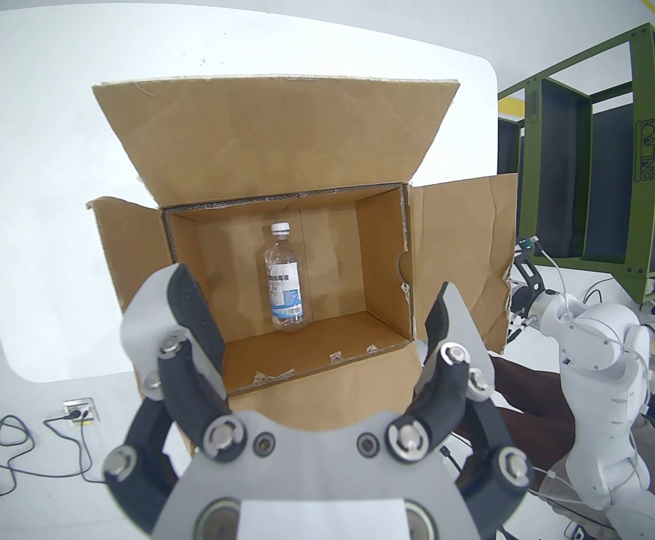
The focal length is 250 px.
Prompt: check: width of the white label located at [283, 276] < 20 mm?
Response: No.

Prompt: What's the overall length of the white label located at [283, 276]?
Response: 87 mm.

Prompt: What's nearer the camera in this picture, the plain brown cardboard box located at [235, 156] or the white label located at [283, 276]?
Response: The plain brown cardboard box.

